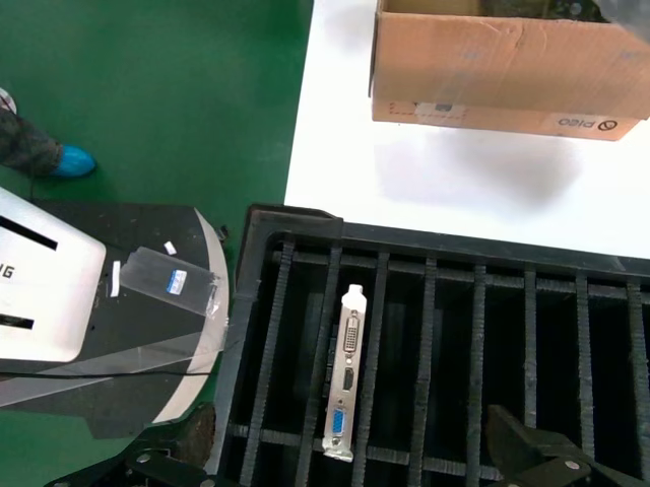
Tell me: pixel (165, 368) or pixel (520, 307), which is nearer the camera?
Pixel (520, 307)
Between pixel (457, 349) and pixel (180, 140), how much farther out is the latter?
38.8 inches
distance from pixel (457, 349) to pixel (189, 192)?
43.4 inches
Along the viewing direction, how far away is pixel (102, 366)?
34.2 inches
